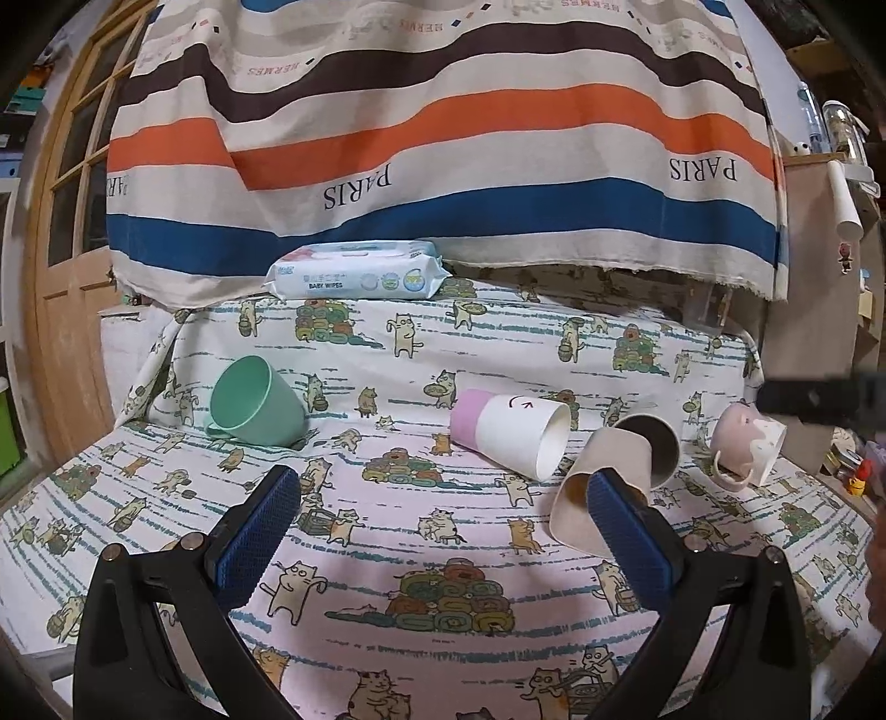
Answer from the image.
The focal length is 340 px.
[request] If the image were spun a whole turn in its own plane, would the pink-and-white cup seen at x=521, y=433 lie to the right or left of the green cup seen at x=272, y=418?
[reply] Right
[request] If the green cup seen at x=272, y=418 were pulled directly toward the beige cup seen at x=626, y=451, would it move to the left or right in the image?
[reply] Right
